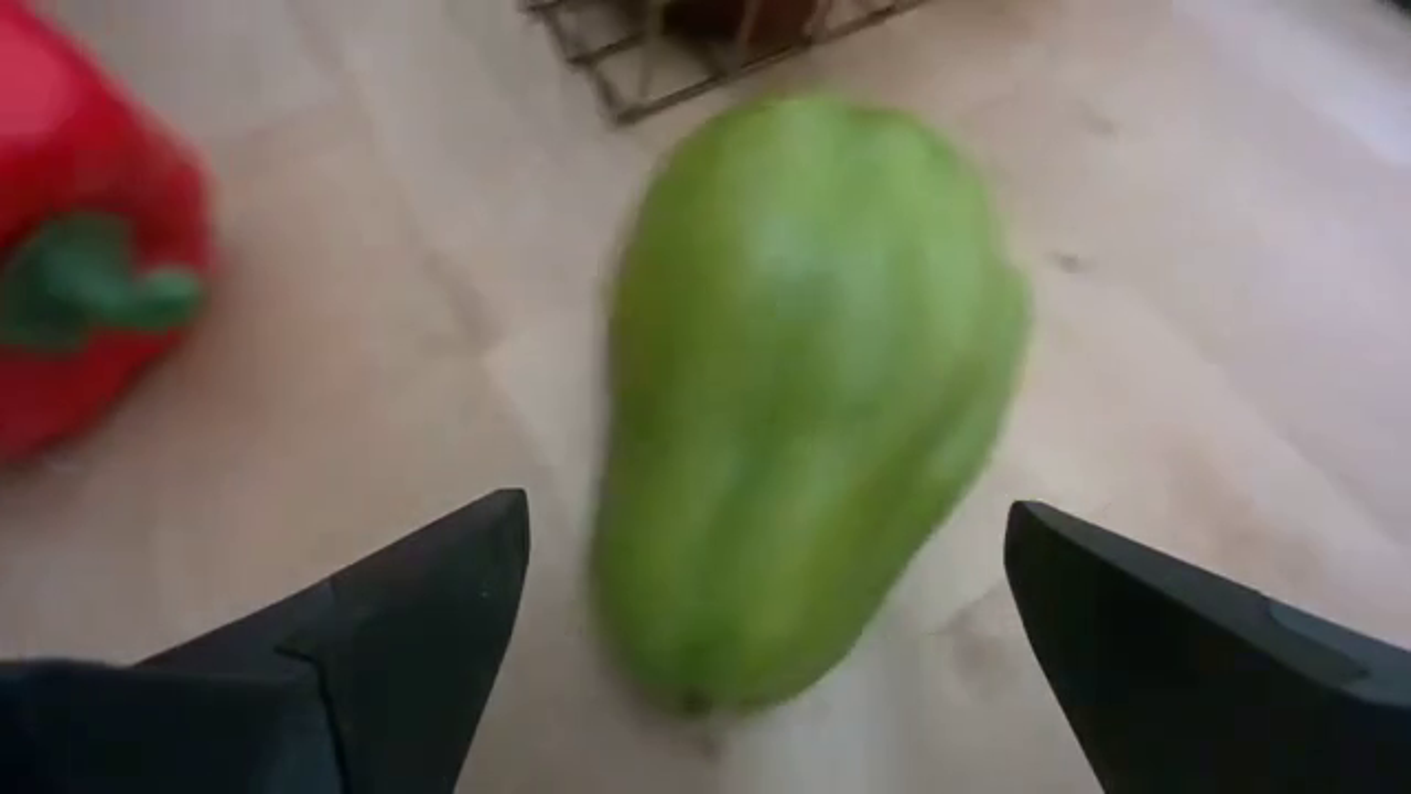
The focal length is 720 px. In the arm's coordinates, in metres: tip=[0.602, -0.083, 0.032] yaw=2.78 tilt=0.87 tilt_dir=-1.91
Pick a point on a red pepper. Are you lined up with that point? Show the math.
Red pepper: pixel (104, 228)
Where the gripper would land if lowered straight down: (781, 521)
Error right in the picture ≈ -0.114 m
Error up in the picture ≈ 0.047 m
Picture right, in the arm's axes = (cos(yaw), sin(yaw)) = (cos(2.78), sin(2.78)) = (-0.935, 0.354)
Picture up, in the arm's axes = (-sin(yaw), cos(yaw)) = (-0.354, -0.935)
Move = error right × picture right + error up × picture up = -0.114 × (-0.935, 0.354) + 0.047 × (-0.354, -0.935) = (0.090, -0.084) m
New position = tip + move = (0.602, -0.083) + (0.090, -0.084) = (0.692, -0.167) m
Length of the move = √(0.090² + (-0.084)²) = 0.123 m
Lined up (within 0.02 m)? 0.123 ≥ 0.02, so no
